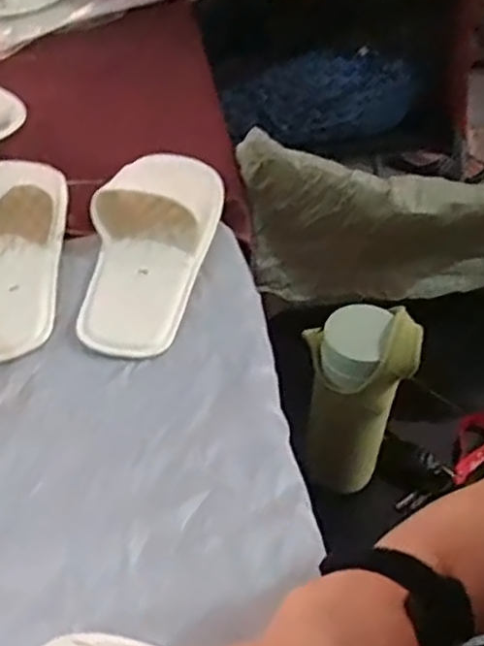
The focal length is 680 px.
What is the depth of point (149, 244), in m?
0.61
